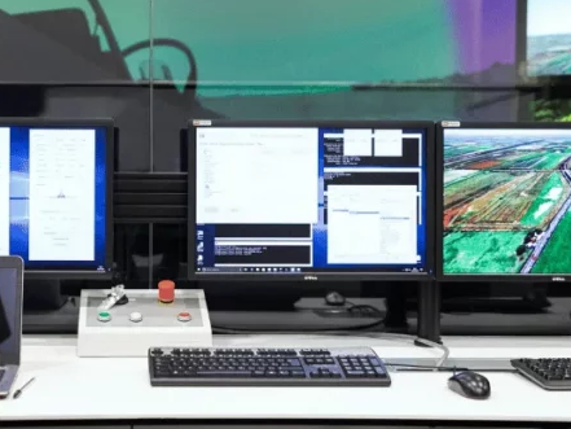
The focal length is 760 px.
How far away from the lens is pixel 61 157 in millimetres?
1720

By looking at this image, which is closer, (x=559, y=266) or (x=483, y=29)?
(x=559, y=266)

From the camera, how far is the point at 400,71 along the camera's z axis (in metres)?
2.36

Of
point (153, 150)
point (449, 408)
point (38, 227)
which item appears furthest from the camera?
point (153, 150)

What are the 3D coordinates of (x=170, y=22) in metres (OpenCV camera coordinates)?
(-0.35, -0.57, 2.23)

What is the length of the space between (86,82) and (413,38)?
3.31 ft

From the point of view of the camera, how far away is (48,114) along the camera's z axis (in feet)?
6.98

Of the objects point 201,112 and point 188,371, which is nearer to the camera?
point 188,371

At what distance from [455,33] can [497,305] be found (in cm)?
83

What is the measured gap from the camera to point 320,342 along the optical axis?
75.9 inches

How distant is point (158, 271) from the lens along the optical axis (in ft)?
6.72

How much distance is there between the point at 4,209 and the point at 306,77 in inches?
40.7

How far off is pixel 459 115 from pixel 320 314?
2.46 feet

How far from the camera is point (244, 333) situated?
1983mm

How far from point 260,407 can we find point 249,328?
0.68 meters

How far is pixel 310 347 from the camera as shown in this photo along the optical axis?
1762 mm

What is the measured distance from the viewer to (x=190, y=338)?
1.74m

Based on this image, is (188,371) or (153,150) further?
(153,150)

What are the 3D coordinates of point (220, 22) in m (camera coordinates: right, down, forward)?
(-0.20, -0.58, 2.29)

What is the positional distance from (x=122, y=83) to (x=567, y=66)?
4.34ft

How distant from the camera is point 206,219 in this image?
1.79m

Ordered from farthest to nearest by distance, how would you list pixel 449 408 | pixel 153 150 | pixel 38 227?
pixel 153 150
pixel 38 227
pixel 449 408

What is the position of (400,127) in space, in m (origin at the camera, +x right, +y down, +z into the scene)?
(0.26, -0.21, 1.85)
